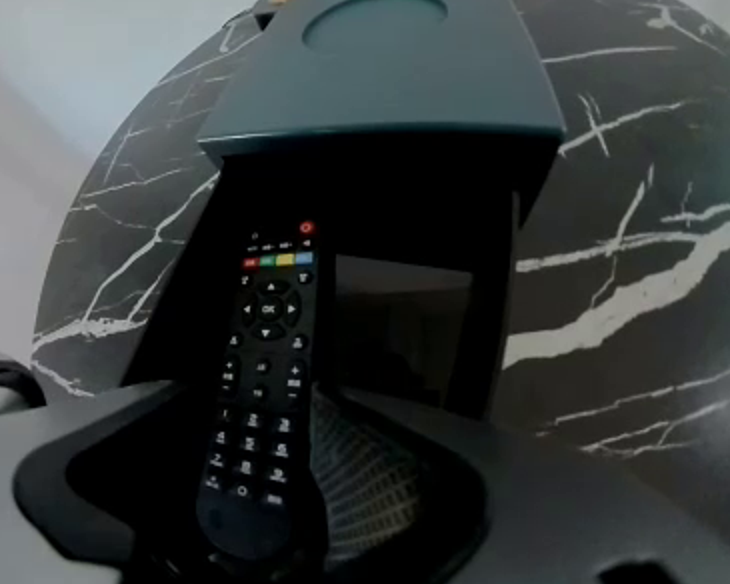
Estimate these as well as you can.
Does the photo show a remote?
yep
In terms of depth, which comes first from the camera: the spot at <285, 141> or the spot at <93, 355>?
spot at <285, 141>
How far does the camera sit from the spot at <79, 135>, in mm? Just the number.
504
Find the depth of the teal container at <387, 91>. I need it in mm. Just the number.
105
